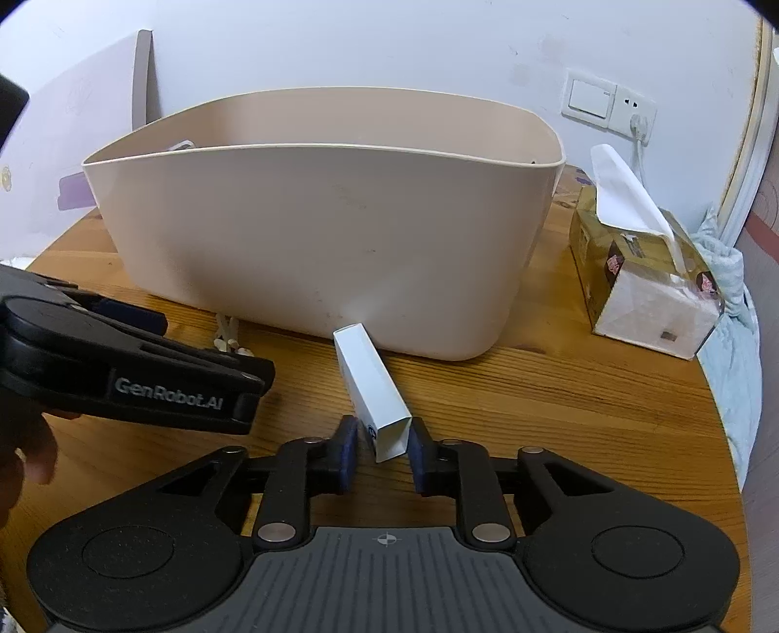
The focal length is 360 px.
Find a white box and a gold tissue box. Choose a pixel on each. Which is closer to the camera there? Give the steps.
White box: at (374, 390), depth ≈ 13.6 cm
Gold tissue box: at (643, 288), depth ≈ 18.7 cm
Comparison: 13.6 < 18.7
Answer: white box
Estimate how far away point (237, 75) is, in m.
0.492
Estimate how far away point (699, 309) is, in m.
0.179
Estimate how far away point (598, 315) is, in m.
0.215
